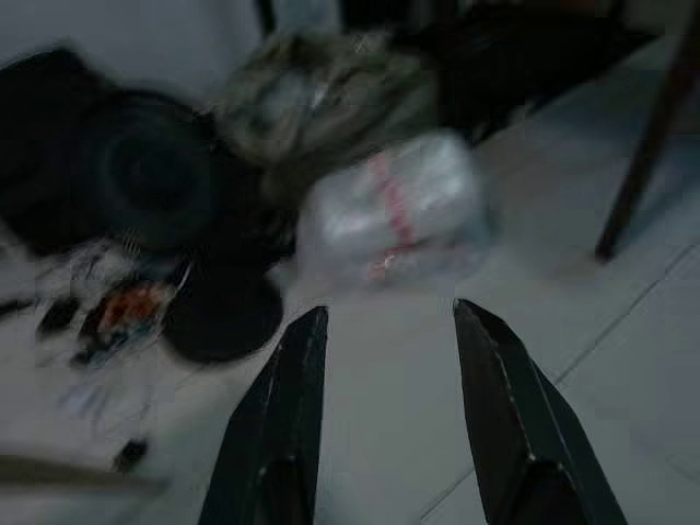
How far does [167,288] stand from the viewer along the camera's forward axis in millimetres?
1216

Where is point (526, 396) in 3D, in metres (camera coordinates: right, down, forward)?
(0.029, 0.023, 0.075)

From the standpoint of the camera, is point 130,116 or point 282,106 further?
point 282,106

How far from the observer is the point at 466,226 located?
3.642ft

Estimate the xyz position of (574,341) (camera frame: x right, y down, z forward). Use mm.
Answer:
(477, 177, 970)

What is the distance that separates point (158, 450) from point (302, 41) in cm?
106.1

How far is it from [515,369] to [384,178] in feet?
3.361

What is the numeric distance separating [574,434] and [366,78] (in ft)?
3.757

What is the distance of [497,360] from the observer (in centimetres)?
8.3

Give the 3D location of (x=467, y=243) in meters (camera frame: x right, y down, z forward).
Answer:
(0.290, -0.044, 1.155)

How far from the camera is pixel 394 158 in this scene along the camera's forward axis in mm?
1102

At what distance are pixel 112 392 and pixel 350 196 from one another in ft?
2.350

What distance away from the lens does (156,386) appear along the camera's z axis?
3.337ft

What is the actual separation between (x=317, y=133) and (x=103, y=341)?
0.744 meters

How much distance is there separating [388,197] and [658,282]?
0.675 metres

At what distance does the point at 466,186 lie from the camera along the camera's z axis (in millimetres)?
1053

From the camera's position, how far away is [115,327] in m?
1.131

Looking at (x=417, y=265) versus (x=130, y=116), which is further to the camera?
(x=417, y=265)

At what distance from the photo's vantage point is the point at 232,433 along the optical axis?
0.245 ft

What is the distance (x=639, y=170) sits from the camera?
966 millimetres
